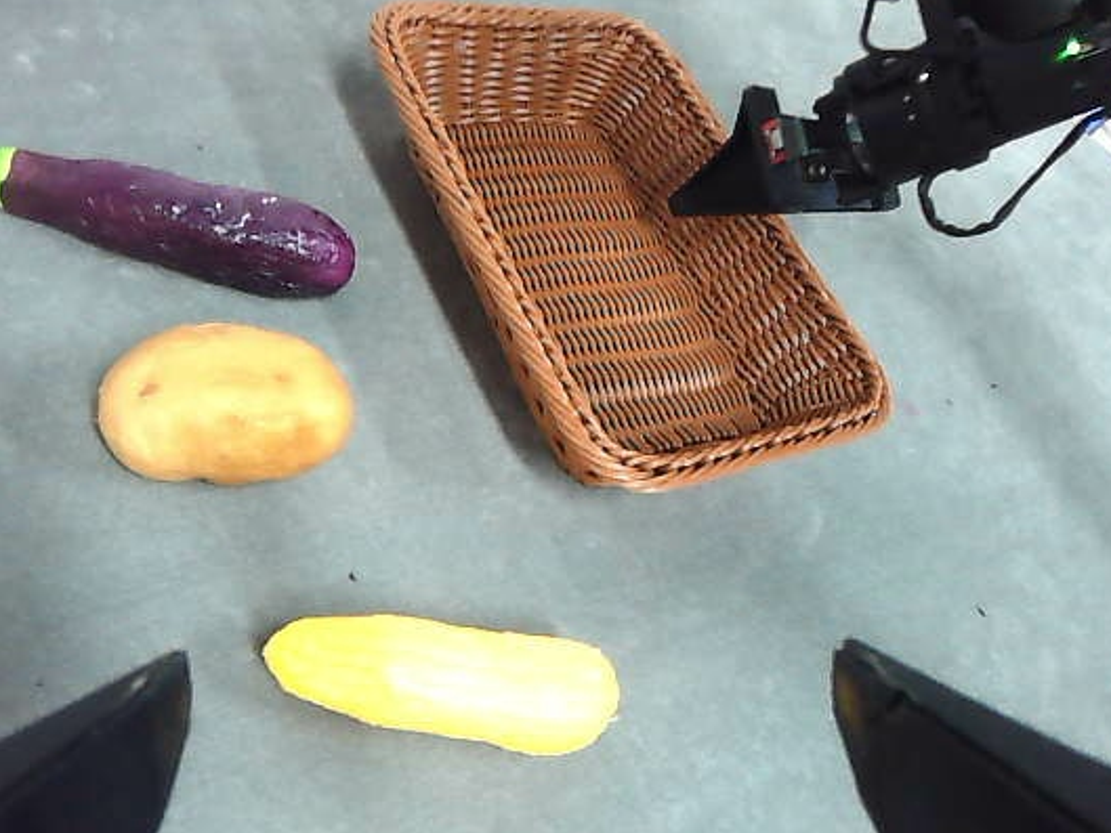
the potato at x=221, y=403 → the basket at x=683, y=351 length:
270 mm
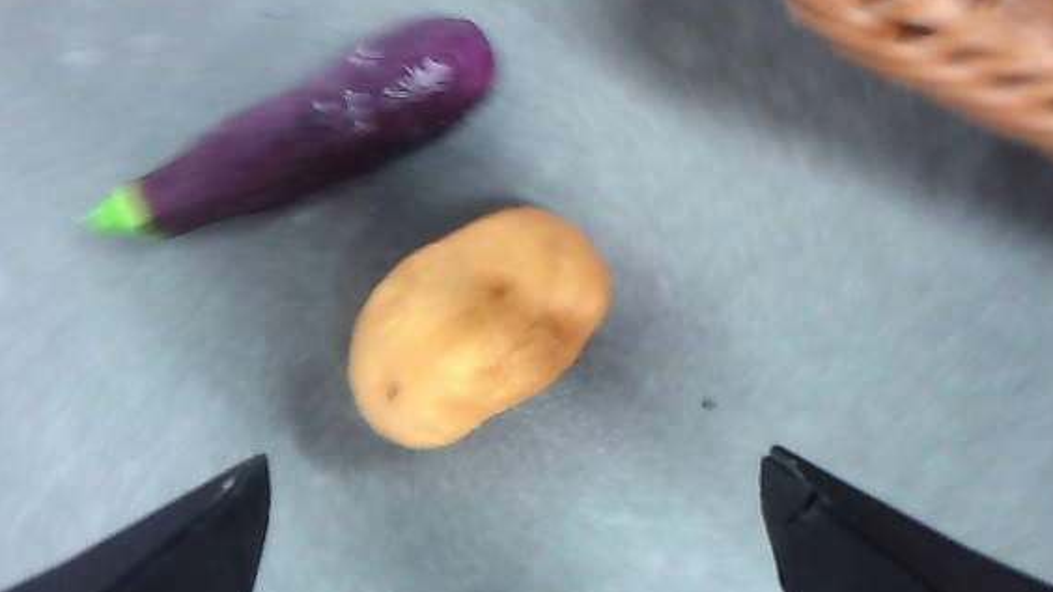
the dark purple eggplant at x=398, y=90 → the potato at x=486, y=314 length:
98 mm
